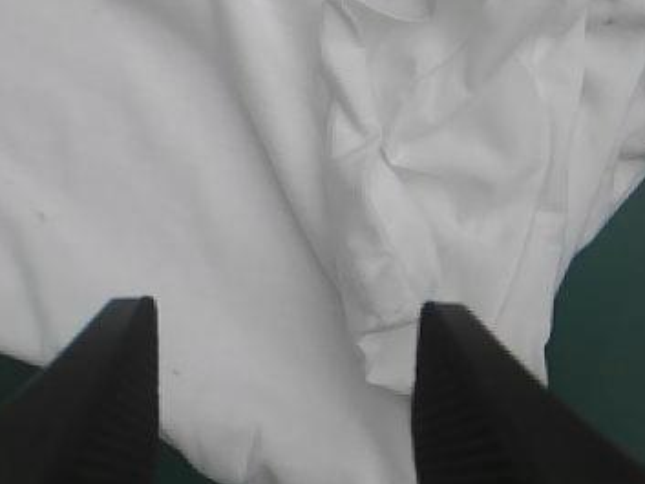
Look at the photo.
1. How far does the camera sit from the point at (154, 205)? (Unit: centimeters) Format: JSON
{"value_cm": 34.6}
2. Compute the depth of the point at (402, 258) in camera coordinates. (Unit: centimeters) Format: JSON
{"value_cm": 31.6}
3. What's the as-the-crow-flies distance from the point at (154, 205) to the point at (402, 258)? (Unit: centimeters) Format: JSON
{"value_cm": 9.9}
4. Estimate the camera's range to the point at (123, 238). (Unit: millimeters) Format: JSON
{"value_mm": 348}
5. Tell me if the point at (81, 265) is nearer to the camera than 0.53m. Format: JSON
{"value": true}
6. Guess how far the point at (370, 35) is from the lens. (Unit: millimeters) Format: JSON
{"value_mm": 328}
